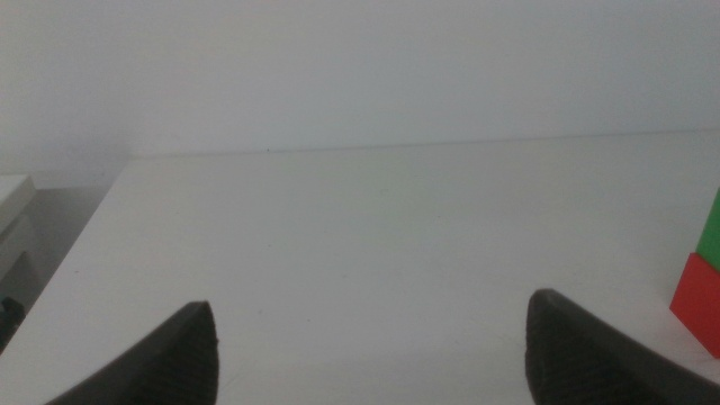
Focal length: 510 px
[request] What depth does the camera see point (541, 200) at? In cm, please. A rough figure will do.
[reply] It's 54 centimeters away.
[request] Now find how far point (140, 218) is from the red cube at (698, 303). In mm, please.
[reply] approx 490 millimeters
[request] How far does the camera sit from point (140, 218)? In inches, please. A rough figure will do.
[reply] 21 inches, roughly.
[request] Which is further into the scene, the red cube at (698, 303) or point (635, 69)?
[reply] That's point (635, 69).
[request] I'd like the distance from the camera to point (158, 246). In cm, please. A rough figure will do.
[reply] Looks like 47 centimeters.
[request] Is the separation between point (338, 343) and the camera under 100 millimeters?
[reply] No.
